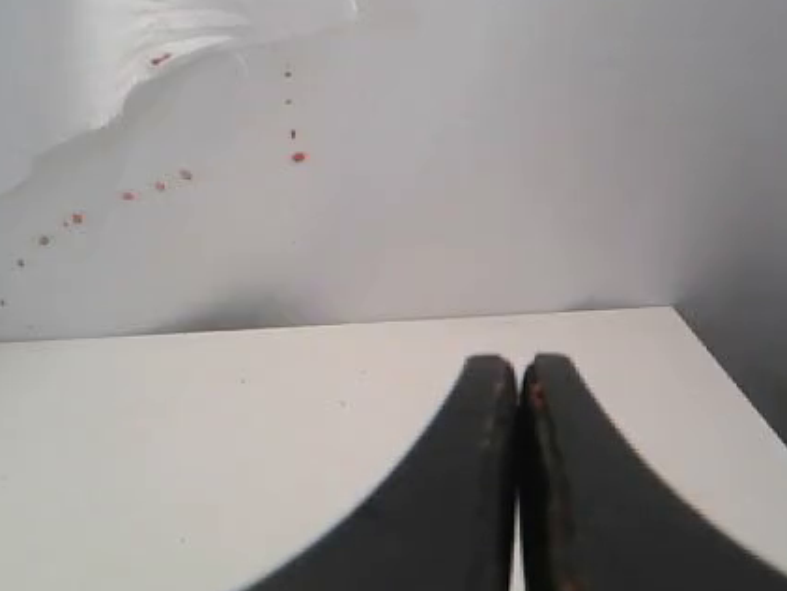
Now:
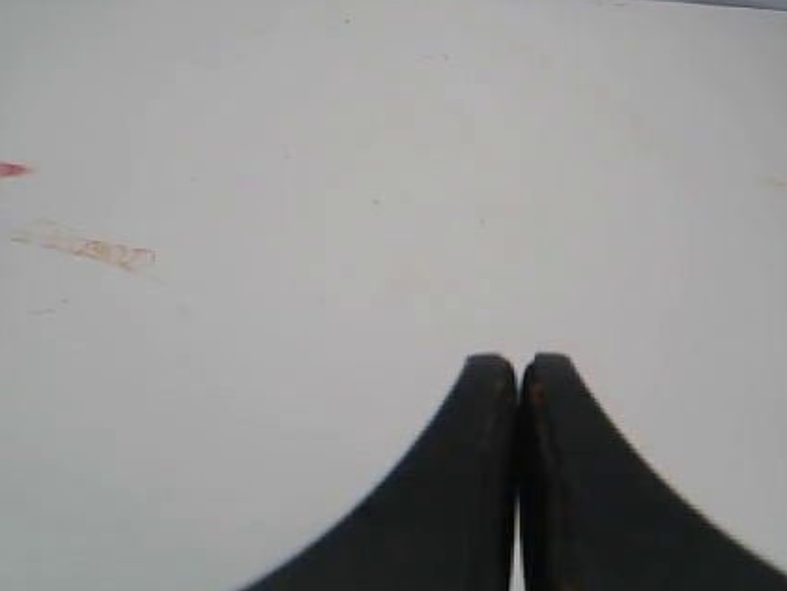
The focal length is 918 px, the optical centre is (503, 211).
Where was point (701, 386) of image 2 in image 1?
out of view
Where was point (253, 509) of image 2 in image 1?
out of view
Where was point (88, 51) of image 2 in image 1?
out of view
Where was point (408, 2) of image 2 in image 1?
[302, 352]
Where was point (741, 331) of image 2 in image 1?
out of view
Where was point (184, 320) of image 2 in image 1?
out of view
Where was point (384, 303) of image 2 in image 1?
out of view
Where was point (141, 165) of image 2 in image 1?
[32, 577]
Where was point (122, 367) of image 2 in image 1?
out of view
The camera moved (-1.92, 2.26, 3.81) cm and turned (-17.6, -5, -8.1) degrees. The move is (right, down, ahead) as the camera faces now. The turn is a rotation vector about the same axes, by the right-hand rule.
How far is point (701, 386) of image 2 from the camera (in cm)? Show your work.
Match in image 1: out of view, so can't triangulate
Estimated depth ~ 37.1 cm
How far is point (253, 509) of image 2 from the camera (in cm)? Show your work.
Match in image 1: out of view, so can't triangulate
Estimated depth ~ 30.3 cm
